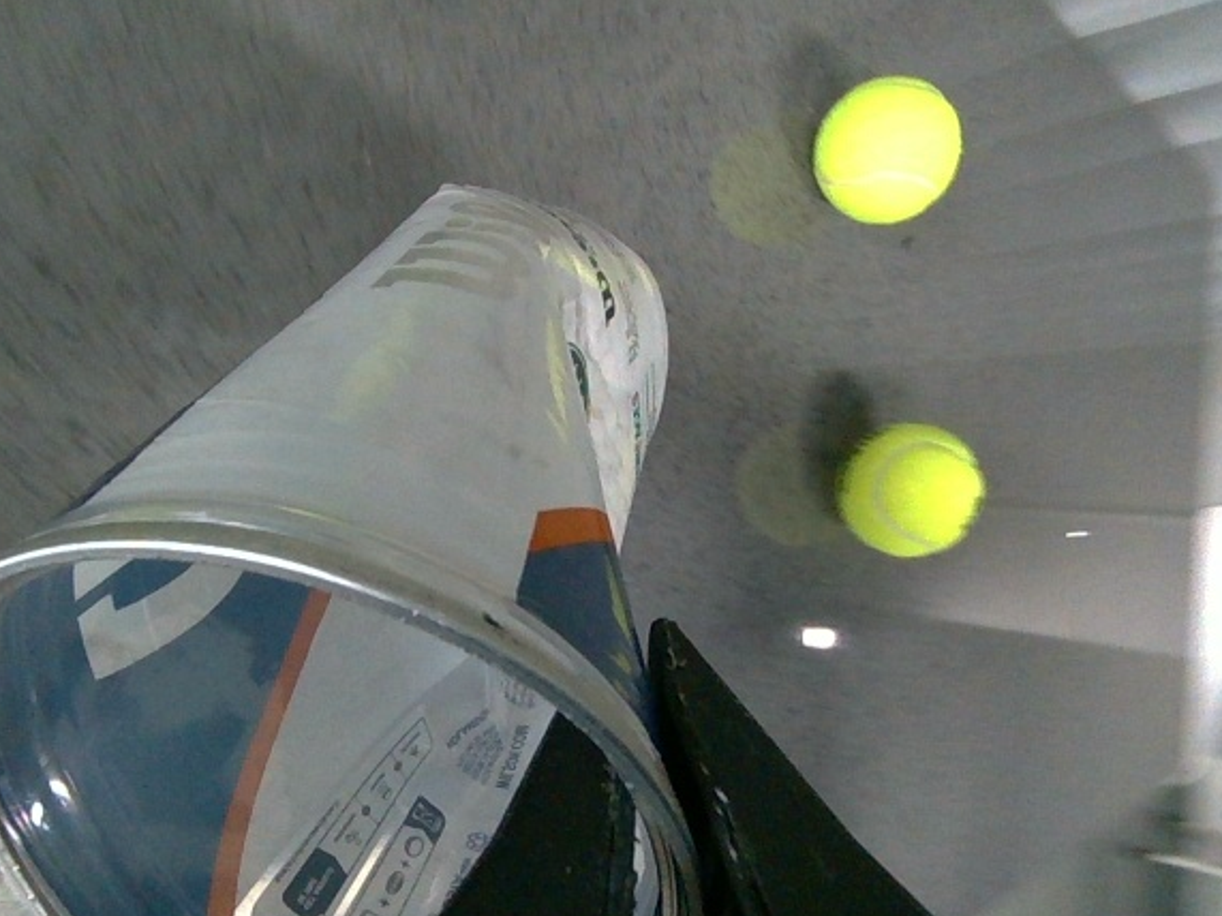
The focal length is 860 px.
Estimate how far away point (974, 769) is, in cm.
55.5
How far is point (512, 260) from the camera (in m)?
0.135
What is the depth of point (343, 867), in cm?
11.8
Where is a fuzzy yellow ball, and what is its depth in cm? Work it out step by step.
Position in the image: (887, 146)
Opposite edges: (839, 101), (936, 198)
Apparent size = √((936 - 839)² + (198 - 101)²) = 137 px
Real size ≈ 6.5 cm
Depth = focal length × real size / apparent size = 860 × 6.5 / 137 = 40.8 cm
